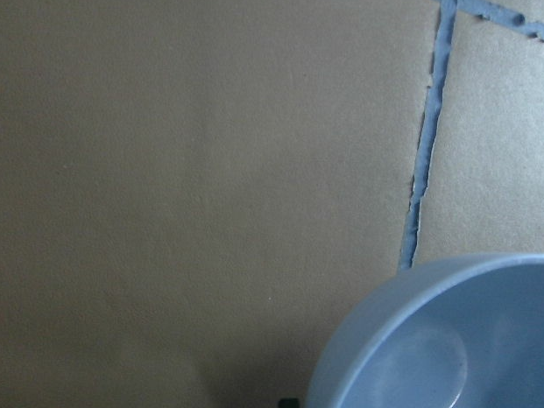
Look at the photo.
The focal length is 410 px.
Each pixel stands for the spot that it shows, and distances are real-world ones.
* **Euclidean point x=351, y=365–point x=294, y=272:** 5.6 centimeters
* **point x=351, y=365 camera depth:** 13.9 centimeters
* **distance from camera to point x=483, y=359:** 18.7 centimeters
